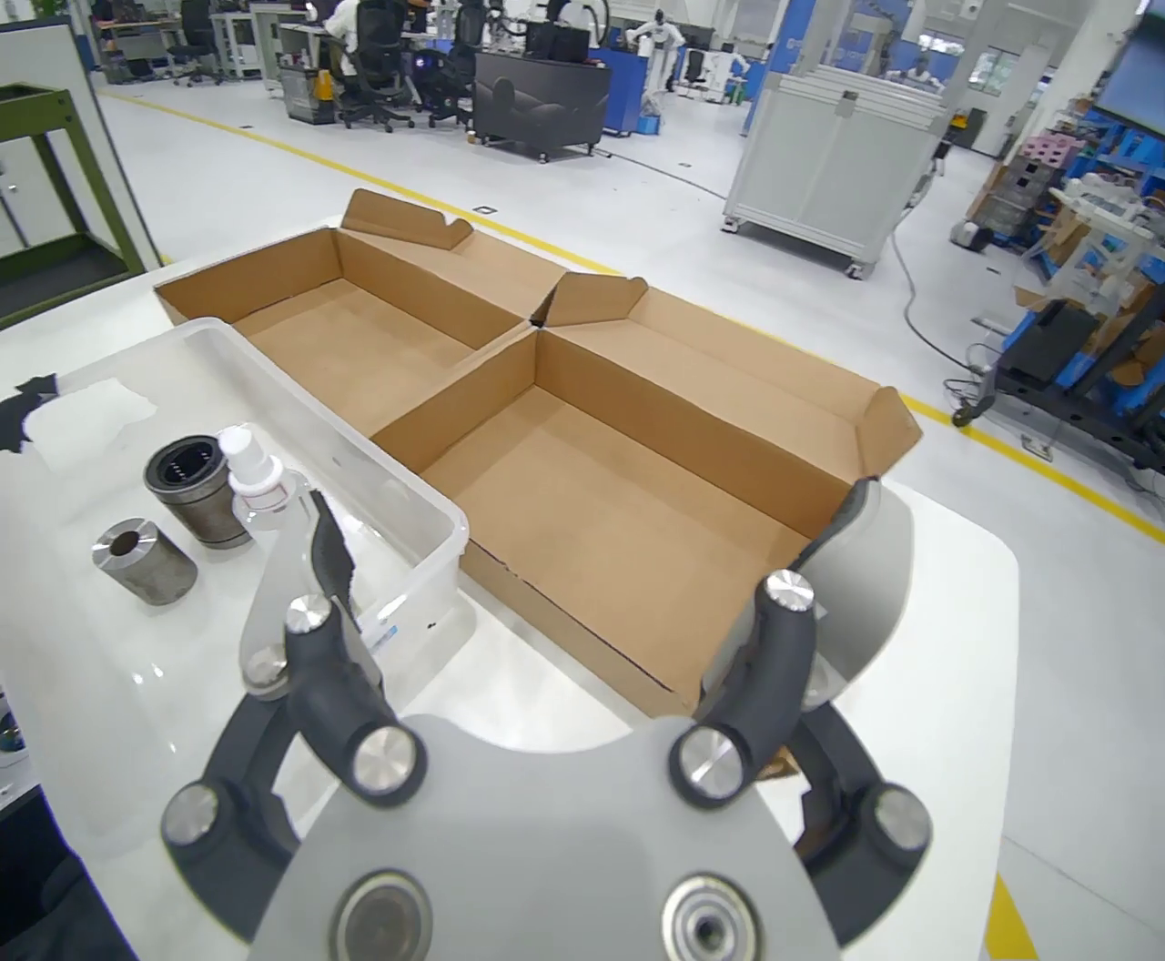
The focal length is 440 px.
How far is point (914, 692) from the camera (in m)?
0.305
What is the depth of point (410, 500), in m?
0.270
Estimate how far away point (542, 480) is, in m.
0.393
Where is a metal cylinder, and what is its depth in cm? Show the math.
Location: (131, 551)
Opposite edges: (107, 530), (186, 593)
Apparent size = sqrt((186 - 107)^2 + (593 - 530)^2) = 101 px
Real size ≈ 6.3 cm
Depth = focal length * real size / apparent size = 440 * 6.3 / 101 = 27.4 cm
